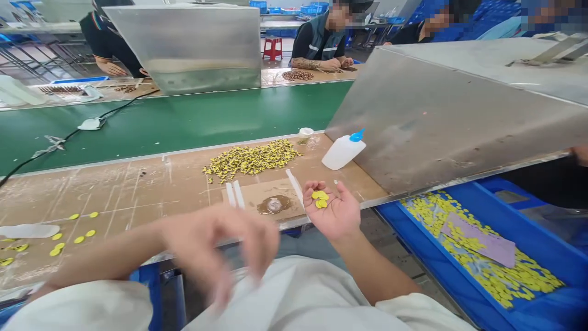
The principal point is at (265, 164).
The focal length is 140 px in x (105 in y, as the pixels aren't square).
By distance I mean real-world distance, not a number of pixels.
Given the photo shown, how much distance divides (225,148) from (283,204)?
350mm

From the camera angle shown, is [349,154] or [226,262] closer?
[226,262]

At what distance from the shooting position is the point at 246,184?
0.461 meters

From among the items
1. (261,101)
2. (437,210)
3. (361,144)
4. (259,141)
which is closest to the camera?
(361,144)

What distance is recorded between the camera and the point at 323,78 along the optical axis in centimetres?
106.6

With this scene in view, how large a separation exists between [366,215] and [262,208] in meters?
1.116

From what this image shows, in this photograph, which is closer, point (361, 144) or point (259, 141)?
point (361, 144)

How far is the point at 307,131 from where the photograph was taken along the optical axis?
0.525m

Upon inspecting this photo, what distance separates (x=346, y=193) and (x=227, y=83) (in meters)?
1.005

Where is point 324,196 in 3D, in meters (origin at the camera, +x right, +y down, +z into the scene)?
(0.117, 0.086, 0.287)

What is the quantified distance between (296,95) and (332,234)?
1.163 metres

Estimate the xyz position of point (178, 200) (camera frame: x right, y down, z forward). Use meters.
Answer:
(-0.262, 0.143, 0.429)

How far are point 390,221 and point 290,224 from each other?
509 millimetres

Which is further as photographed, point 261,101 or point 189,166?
point 261,101

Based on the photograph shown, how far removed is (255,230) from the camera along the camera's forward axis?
0.126 metres

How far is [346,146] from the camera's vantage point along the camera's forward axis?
1.327 ft

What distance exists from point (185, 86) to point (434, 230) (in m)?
1.513

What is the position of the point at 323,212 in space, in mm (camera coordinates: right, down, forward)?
(108, 120, 271)

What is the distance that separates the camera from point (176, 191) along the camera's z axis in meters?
0.449

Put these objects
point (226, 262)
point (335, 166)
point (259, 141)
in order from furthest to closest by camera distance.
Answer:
point (259, 141)
point (335, 166)
point (226, 262)

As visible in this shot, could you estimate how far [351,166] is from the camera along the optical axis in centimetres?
50.9

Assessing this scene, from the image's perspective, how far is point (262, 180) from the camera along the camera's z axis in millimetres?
470

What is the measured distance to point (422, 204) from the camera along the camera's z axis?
66.9 cm
